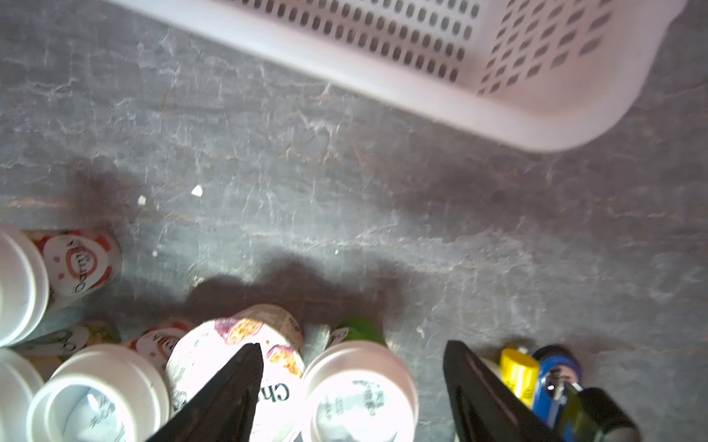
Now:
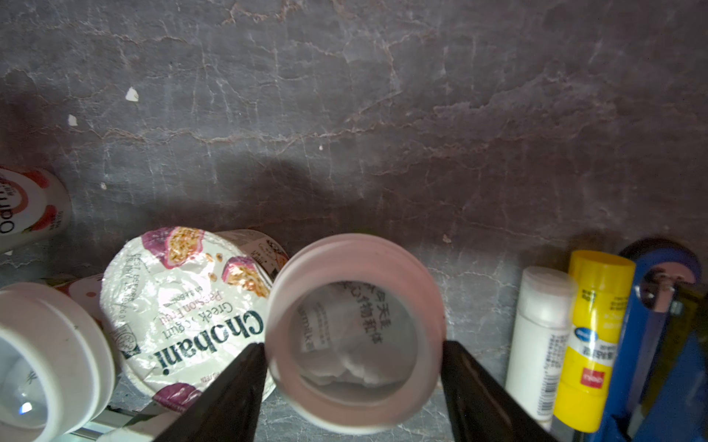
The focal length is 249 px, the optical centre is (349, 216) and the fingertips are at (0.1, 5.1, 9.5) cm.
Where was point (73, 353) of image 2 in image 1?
[147, 406]
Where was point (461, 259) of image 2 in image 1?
[428, 346]
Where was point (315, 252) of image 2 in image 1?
[338, 356]
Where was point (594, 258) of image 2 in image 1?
[515, 358]
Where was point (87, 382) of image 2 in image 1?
[152, 428]
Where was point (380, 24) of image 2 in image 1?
[389, 179]
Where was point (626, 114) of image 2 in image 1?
[538, 263]
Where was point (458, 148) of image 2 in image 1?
[432, 267]
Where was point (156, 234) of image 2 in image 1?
[225, 321]
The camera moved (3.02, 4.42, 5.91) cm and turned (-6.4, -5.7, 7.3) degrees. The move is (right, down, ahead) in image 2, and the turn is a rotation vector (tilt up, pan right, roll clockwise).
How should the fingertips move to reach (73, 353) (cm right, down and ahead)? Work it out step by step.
Match in image 1: (147, 406)
Lens distortion: small
Without the rotation = (147, 406) rotated by (6.4, 5.7, -7.3) degrees = (218, 374)
Disparity in x = 218 - 73 = 145 px
Pixels from centre = 218 - 349 = -131 px
Depth = (focal length * move right - pixels from centre * move ahead) / disparity = (249 * 3.02 - (-131) * 5.91) / 145 = (751.98 - (-774.21)) / 145 = 1526.19 / 145 = 10.5 cm
Right of the camera: about -11.7 cm
Down from the camera: about 5.4 cm
From the fingertips = (right, down, depth) - fingertips = (-11.7, 5.4, 10.5) - (0.1, 5.1, 9.5) = (-11.8, 0.3, 1.0) cm
Is that point where the fingertips would close? no
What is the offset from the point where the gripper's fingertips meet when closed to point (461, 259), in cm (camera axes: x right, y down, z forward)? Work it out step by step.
Match in image 1: (428, 346)
Lens distortion: small, but non-square pixels can throw off triangulation
Depth: about 15.9 cm
Right of the camera: about 7.2 cm
Down from the camera: about 2.5 cm
From the fingertips = (right, down, depth) - fingertips = (7.2, 2.5, 15.9) - (0.1, 5.1, 9.5) = (7.1, -2.6, 6.4) cm
Is that point where the fingertips would close? no
